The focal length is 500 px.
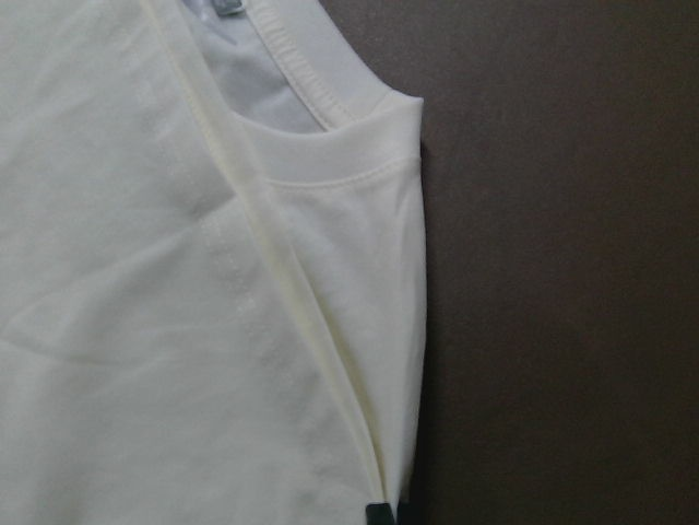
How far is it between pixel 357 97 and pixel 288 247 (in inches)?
2.54

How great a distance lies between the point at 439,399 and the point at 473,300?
37mm

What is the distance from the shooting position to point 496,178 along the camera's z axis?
186 mm

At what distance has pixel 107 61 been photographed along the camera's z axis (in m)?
0.21

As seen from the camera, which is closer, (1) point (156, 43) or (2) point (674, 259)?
(2) point (674, 259)

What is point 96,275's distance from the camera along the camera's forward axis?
19.8 centimetres

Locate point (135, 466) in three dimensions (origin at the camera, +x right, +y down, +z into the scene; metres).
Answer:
(-0.078, 0.075, 0.184)

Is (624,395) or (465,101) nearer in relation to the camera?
(624,395)

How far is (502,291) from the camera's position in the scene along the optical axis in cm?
17.9

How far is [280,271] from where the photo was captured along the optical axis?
186mm

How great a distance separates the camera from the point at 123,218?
0.20 m

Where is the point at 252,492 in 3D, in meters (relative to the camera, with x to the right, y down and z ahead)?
(-0.034, 0.081, 0.177)

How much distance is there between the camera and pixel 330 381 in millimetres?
176

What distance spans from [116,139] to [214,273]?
71 mm

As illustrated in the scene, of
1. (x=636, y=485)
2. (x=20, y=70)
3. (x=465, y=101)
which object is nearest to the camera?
(x=636, y=485)

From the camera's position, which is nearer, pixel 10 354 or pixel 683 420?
pixel 683 420

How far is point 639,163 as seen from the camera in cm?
18.1

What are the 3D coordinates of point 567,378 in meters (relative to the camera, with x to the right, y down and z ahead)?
(0.074, 0.040, 0.172)

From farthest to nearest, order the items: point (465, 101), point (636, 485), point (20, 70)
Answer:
1. point (20, 70)
2. point (465, 101)
3. point (636, 485)

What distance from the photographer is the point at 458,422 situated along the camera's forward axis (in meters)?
0.17

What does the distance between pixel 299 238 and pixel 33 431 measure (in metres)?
0.12

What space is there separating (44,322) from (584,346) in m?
0.20

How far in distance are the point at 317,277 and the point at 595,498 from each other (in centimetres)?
11.9
